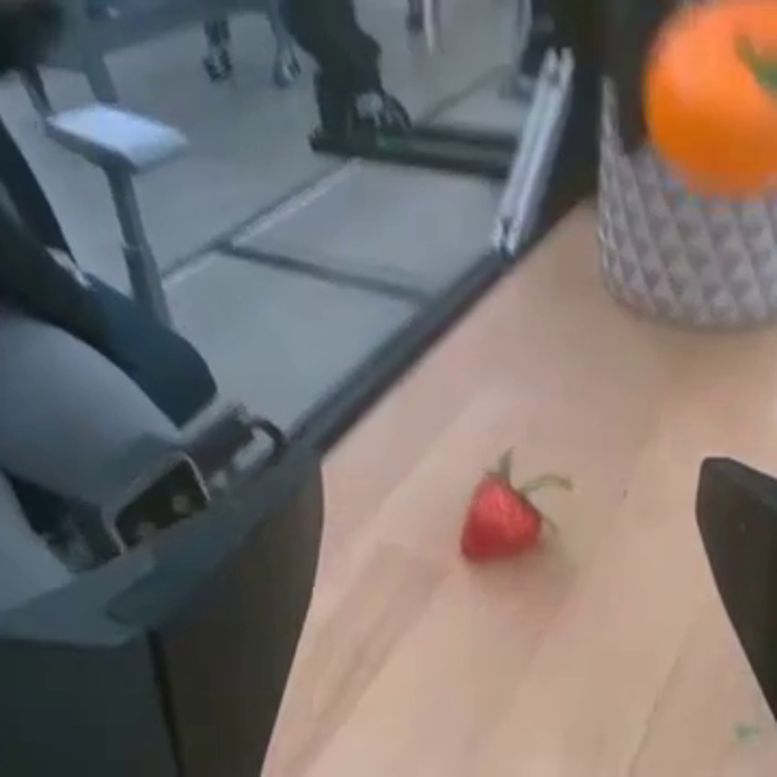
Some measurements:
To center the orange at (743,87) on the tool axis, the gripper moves 6.4 centimeters to the right and 6.4 centimeters up.
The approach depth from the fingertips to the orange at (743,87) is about 9.5 centimeters.
